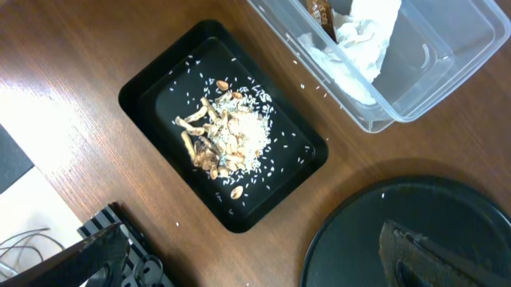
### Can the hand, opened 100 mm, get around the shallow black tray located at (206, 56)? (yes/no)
No

